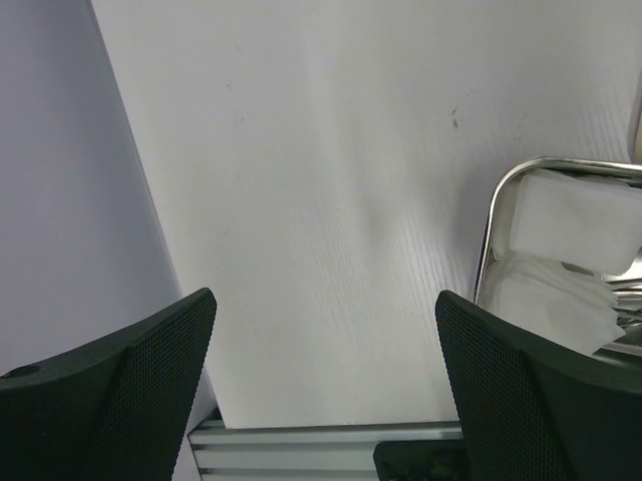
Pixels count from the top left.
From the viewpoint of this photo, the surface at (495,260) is 0.26 metres away.
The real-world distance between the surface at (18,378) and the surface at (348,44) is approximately 0.29 metres.
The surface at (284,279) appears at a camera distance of 0.35 metres.
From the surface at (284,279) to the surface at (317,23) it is 0.21 metres.
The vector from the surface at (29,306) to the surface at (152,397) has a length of 0.29 metres.
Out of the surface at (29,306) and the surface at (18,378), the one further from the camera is the surface at (29,306).
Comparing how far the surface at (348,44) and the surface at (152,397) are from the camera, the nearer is the surface at (152,397).
